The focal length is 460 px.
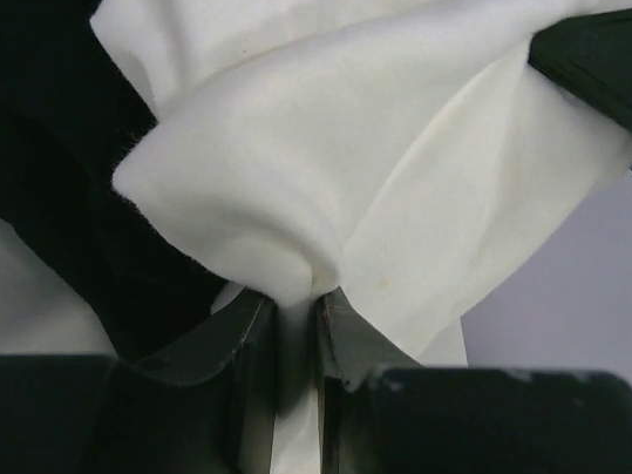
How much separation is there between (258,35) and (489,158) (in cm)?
9.1

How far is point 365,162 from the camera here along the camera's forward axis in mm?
138

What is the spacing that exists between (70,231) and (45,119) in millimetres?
41

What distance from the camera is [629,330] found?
1.610ft

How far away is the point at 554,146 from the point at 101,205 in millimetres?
170

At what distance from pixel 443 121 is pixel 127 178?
3.88 inches

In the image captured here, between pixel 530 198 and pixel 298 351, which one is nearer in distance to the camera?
pixel 298 351

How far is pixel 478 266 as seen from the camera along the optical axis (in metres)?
0.18

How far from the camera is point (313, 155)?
0.413 ft

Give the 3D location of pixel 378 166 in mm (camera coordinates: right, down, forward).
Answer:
(19, -22, 141)

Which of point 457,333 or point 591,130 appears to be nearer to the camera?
point 591,130

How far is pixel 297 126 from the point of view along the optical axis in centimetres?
12.1

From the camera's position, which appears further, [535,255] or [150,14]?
[535,255]

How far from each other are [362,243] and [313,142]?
37 millimetres

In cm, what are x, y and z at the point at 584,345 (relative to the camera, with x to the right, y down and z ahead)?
(30.7, 12.4, 52.7)

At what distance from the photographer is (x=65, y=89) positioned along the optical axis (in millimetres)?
163

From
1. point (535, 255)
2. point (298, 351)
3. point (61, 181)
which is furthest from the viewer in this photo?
point (535, 255)

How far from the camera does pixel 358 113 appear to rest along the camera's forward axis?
0.13 m

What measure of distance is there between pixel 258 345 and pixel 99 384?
0.192 feet

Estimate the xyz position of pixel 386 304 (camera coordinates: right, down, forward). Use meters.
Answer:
(0.023, 0.022, 0.152)

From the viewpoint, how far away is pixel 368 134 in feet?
0.44

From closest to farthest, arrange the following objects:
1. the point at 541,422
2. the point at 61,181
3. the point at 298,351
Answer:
1. the point at 541,422
2. the point at 298,351
3. the point at 61,181

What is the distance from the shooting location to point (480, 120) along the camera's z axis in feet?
0.51
